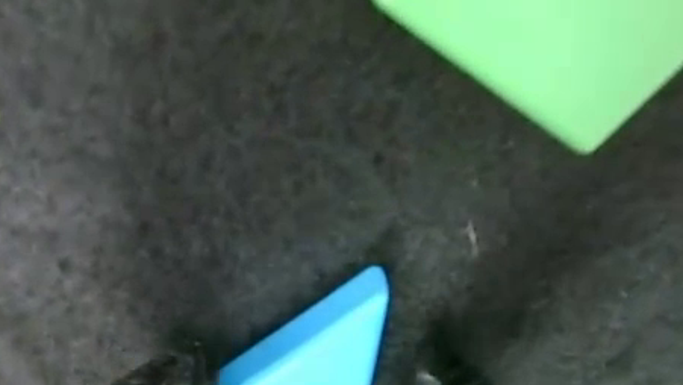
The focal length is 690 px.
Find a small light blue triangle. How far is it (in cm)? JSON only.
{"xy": [320, 369], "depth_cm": 11.0}
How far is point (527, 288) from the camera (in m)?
0.111
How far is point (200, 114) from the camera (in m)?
0.090
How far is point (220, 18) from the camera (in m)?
0.083
